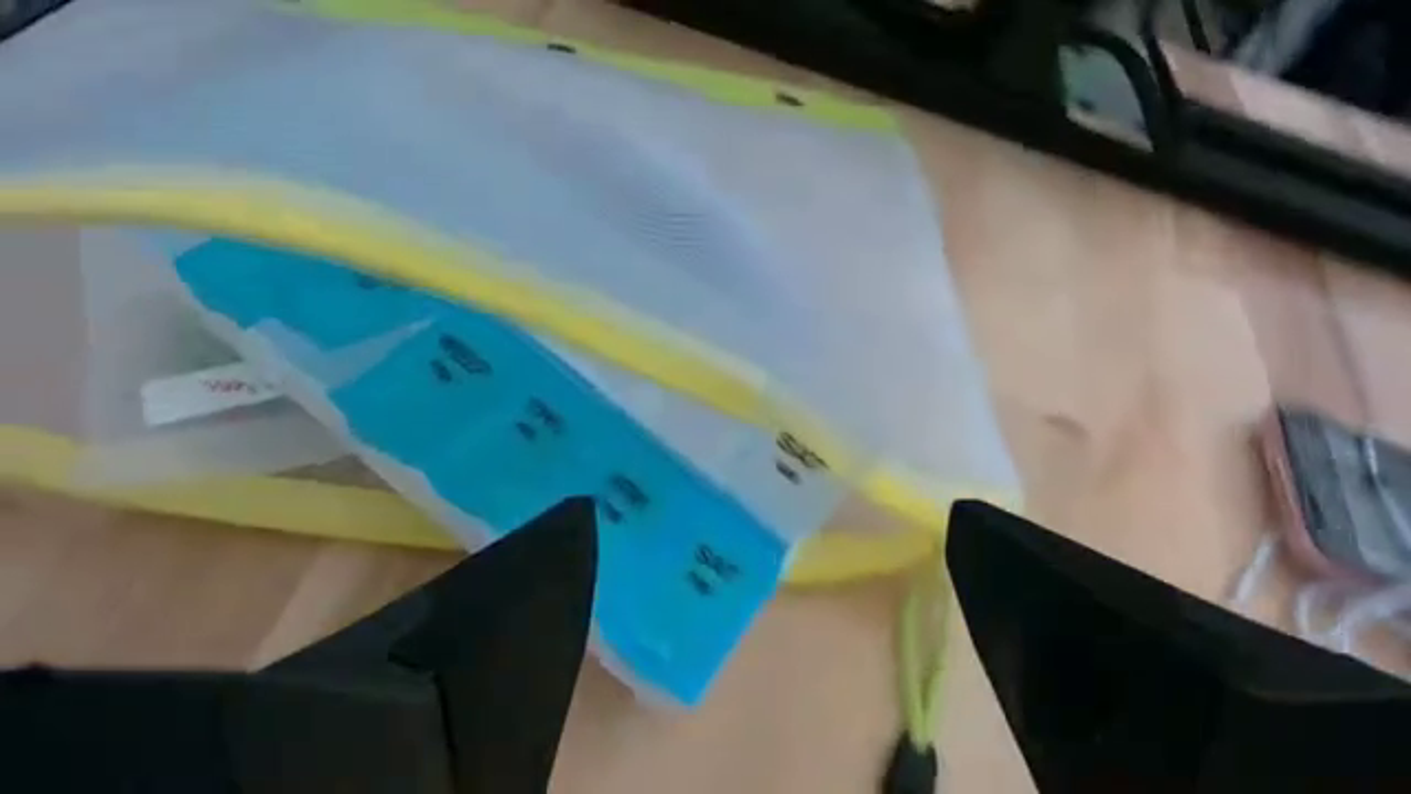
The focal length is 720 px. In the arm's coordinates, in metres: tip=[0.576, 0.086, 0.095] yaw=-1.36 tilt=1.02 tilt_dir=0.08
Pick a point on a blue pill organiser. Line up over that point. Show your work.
Blue pill organiser: pixel (464, 409)
Going straight down, the gripper lands at: (700, 654)
Offset right in the picture ≈ -0.061 m
Offset up in the picture ≈ 0.054 m
Picture right, in the arm's axes = (cos(yaw), sin(yaw)) = (cos(-1.36), sin(-1.36)) = (0.209, -0.978)
Picture up, in the arm's axes = (-sin(yaw), cos(yaw)) = (0.978, 0.209)
Move = offset right * picture right + offset up * picture up = -0.061 * (0.209, -0.978) + 0.054 * (0.978, 0.209) = (0.040, 0.071) m
Target = tip + move = (0.576, 0.086) + (0.040, 0.071) = (0.616, 0.157) m
Distance to move = sqrt(0.040^2 + 0.071^2) = 0.081 m
Lined up to begin with (within 0.02 m)? 0.081 >= 0.02, so no
